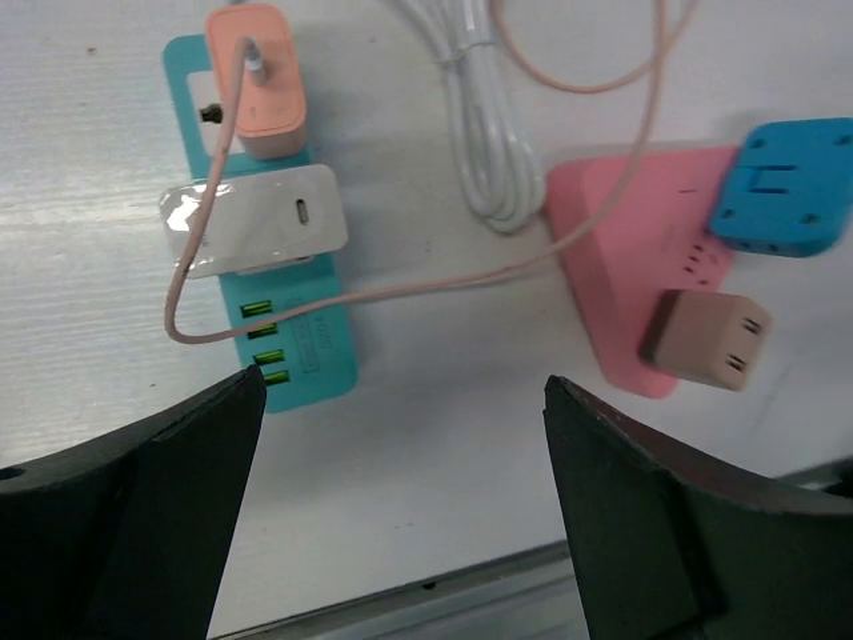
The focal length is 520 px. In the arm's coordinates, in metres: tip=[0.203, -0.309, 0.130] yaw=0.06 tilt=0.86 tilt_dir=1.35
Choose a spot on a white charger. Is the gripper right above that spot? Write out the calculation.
White charger: at (273, 219)
Going straight down, the gripper lands at: (351, 350)
Gap right in the image ≈ -0.035 m
Gap up in the image ≈ 0.049 m
Image right, in the arm's axes = (cos(yaw), sin(yaw)) = (cos(0.06), sin(0.06)) = (0.998, 0.060)
Image up, in the arm's axes = (-sin(yaw), cos(yaw)) = (-0.060, 0.998)
Move = gap right · image right + gap up · image up = -0.035 · (0.998, 0.060) + 0.049 · (-0.060, 0.998) = (-0.038, 0.047) m
Goal = tip + move = (0.203, -0.309) + (-0.038, 0.047) = (0.165, -0.262) m
Length of the move = √((-0.038)² + 0.047²) = 0.060 m
Lined up (within 0.02 m)? 0.060 ≥ 0.02, so no
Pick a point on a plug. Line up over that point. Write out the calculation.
Plug: at (707, 336)
Going straight down, the gripper lands at: (351, 350)
Gap right in the image ≈ 0.154 m
Gap up in the image ≈ 0.007 m
Image right, in the arm's axes = (cos(yaw), sin(yaw)) = (cos(0.06), sin(0.06)) = (0.998, 0.060)
Image up, in the arm's axes = (-sin(yaw), cos(yaw)) = (-0.060, 0.998)
Move = gap right · image right + gap up · image up = 0.154 · (0.998, 0.060) + 0.007 · (-0.060, 0.998) = (0.153, 0.016) m
Goal = tip + move = (0.203, -0.309) + (0.153, 0.016) = (0.356, -0.293) m
Length of the move = √(0.153² + 0.016²) = 0.154 m
Lined up before moving (within 0.02 m)? 0.154 ≥ 0.02, so no
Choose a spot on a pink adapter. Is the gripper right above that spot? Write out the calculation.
Pink adapter: at (653, 247)
Going straight down, the gripper lands at: (351, 350)
Gap right in the image ≈ 0.148 m
Gap up in the image ≈ 0.049 m
Image right, in the arm's axes = (cos(yaw), sin(yaw)) = (cos(0.06), sin(0.06)) = (0.998, 0.060)
Image up, in the arm's axes = (-sin(yaw), cos(yaw)) = (-0.060, 0.998)
Move = gap right · image right + gap up · image up = 0.148 · (0.998, 0.060) + 0.049 · (-0.060, 0.998) = (0.145, 0.058) m
Goal = tip + move = (0.203, -0.309) + (0.145, 0.058) = (0.348, -0.251) m
Length of the move = √(0.145² + 0.058²) = 0.156 m
Lined up (within 0.02 m)? 0.156 ≥ 0.02, so no
